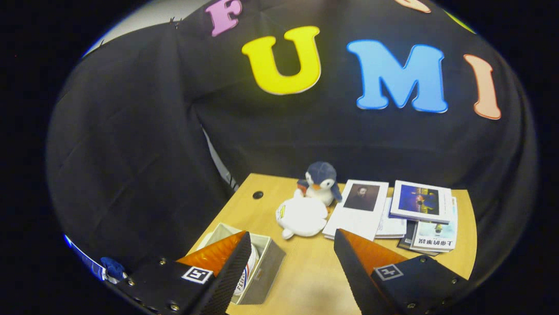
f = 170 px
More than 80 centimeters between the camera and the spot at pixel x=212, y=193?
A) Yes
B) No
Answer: A
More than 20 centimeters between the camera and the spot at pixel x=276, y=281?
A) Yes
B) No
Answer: A
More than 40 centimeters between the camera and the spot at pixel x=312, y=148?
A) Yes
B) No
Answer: A
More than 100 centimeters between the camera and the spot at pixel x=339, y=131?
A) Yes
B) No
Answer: B
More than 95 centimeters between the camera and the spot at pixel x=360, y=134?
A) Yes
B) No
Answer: B
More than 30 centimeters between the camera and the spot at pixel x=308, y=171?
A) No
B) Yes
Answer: B
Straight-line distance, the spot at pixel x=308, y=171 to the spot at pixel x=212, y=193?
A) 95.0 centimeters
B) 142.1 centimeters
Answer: A
